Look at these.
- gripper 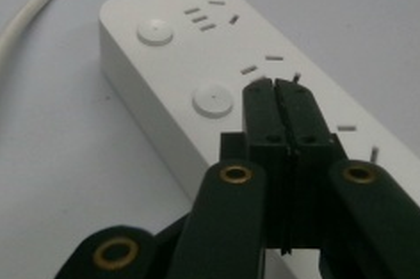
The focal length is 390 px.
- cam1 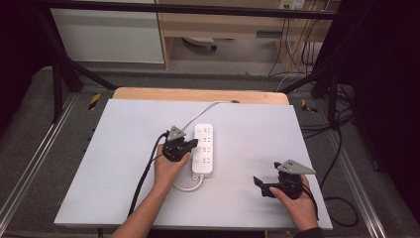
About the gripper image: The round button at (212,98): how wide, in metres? 0.014
